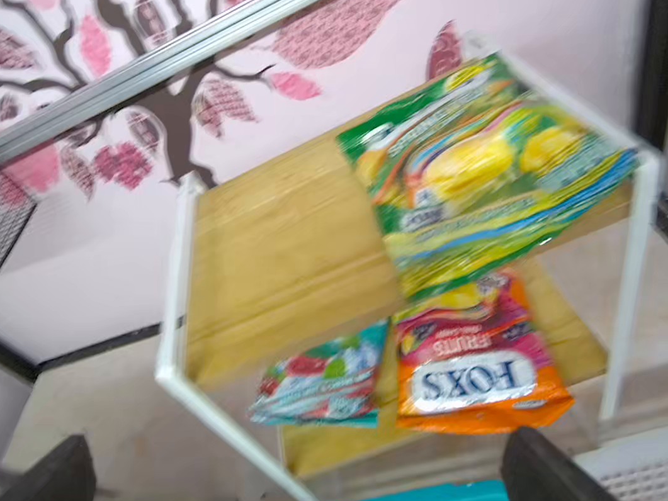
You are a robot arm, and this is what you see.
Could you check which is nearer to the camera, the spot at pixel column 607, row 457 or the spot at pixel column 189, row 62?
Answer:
The spot at pixel column 607, row 457
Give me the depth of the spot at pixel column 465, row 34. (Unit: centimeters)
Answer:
53.8 cm
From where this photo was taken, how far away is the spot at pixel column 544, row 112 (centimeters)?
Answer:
24.8 cm
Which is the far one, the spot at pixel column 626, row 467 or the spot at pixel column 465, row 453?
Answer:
The spot at pixel column 465, row 453
